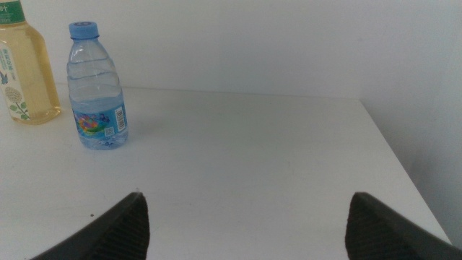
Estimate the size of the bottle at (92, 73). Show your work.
Physical size ~ 16.2 cm
Edges: (84, 21), (104, 148)
Size in pixels = sqrt((104 - 84)**2 + (148 - 21)**2) = 129 px
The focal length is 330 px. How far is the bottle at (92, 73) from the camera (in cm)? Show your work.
Distance from the camera = focal length * physical size / size in pixels = 330 * 16.2 / 129 = 41.4 cm
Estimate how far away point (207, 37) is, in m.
0.58
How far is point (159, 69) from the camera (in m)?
0.62
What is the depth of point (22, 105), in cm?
48.3
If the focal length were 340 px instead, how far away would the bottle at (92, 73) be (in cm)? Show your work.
Distance from the camera = focal length * physical size / size in pixels = 340 * 16.2 / 129 = 42.7 cm
